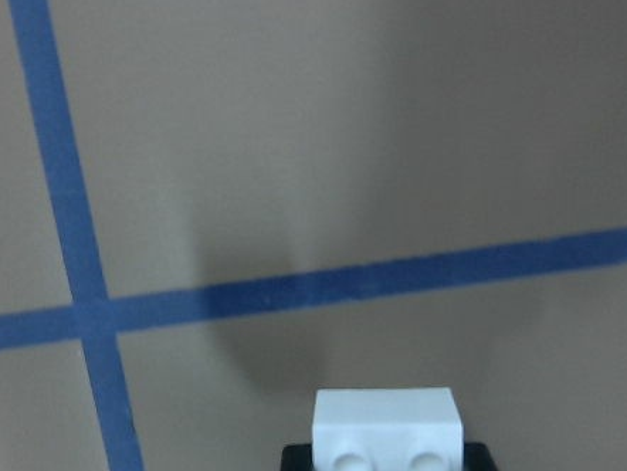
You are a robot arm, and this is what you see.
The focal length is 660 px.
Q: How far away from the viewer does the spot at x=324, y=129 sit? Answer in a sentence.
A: In this image, the depth of the spot at x=324, y=129 is roughly 170 millimeters.
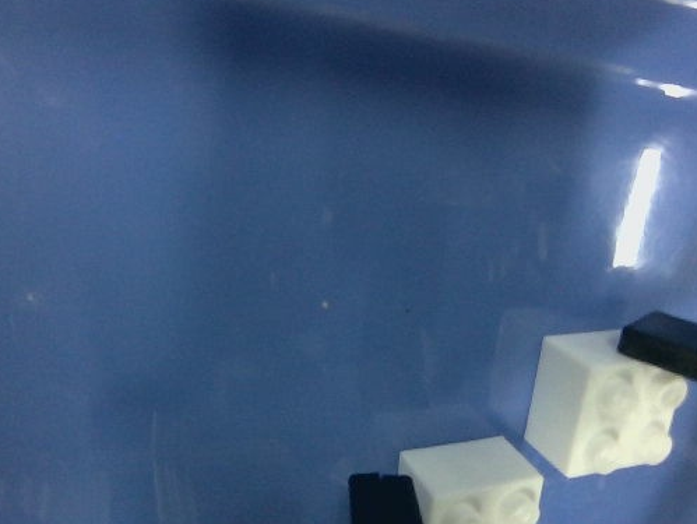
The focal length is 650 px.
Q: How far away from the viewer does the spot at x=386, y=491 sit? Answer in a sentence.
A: In this image, the depth of the spot at x=386, y=491 is roughly 146 millimeters.
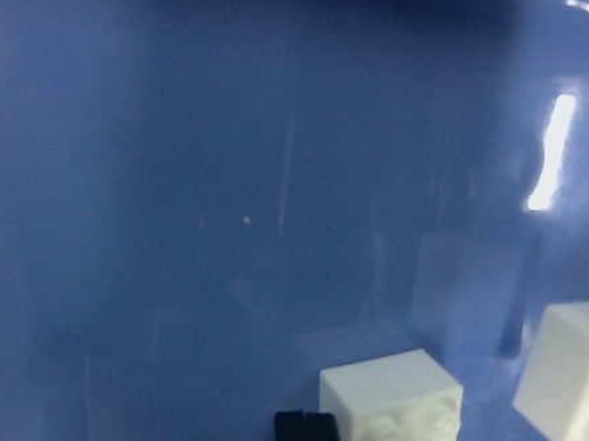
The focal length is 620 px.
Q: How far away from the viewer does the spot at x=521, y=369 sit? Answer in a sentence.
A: In this image, the depth of the spot at x=521, y=369 is roughly 202 millimeters.
